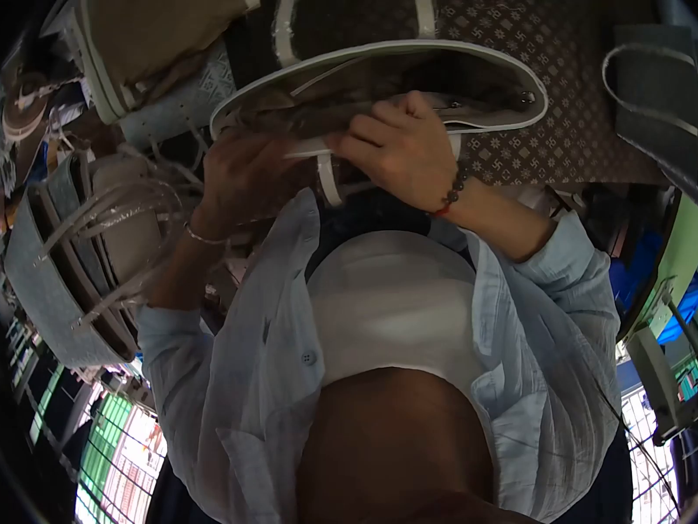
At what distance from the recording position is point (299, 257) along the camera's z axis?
0.946 ft

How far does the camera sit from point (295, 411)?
0.495ft

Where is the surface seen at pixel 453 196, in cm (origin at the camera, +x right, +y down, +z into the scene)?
(9.2, -5.8, 22.1)

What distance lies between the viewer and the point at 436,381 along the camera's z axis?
0.514 ft

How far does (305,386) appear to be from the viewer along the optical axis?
168 mm

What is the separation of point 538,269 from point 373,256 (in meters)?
0.187

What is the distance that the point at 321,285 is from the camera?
33.2cm

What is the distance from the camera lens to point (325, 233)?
0.427 meters

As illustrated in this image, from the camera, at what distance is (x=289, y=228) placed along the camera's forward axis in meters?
0.384

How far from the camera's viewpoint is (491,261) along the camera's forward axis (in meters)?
0.189

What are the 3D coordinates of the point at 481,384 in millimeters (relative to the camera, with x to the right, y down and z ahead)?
(81, 75, 138)

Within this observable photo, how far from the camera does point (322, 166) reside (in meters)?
0.263

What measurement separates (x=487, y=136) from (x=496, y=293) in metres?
0.407

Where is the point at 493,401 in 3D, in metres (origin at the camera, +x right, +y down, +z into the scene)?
(0.088, 0.087, 0.132)

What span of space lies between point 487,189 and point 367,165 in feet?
0.381
